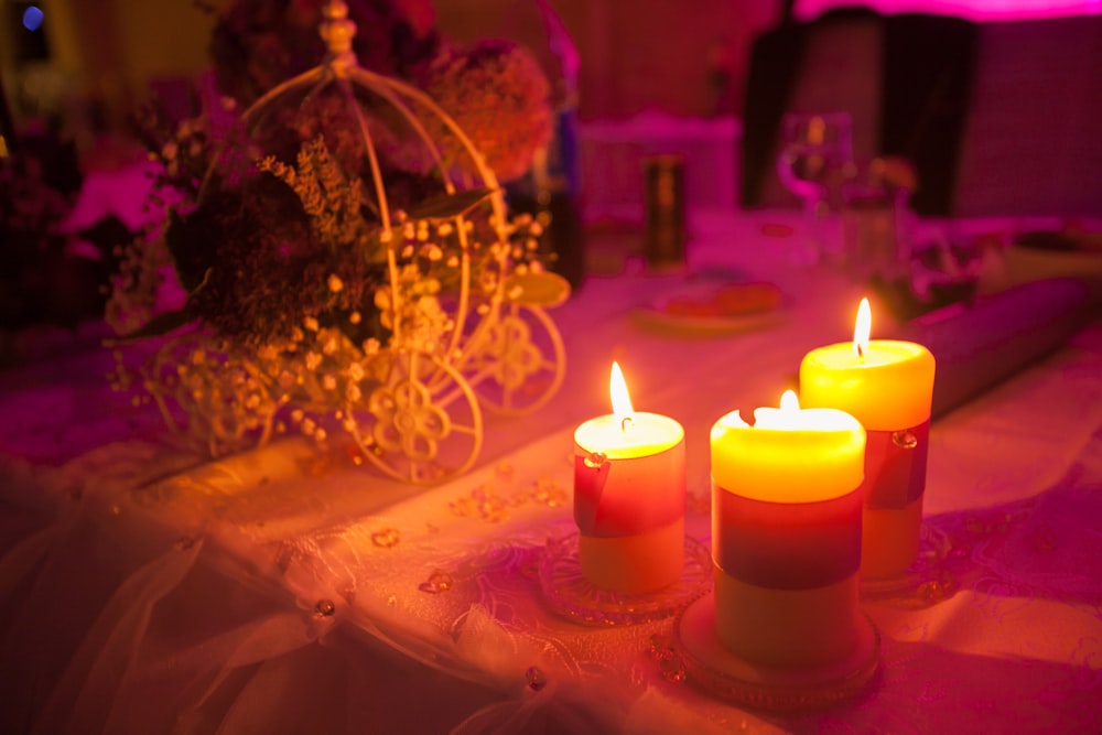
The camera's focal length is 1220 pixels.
The white pillar candle at x=629, y=497 is approximately 59 mm in width.
The wine glass at x=816, y=169 is approximately 87 mm in width.
The lit candle at x=888, y=427 is approximately 66 mm in width.
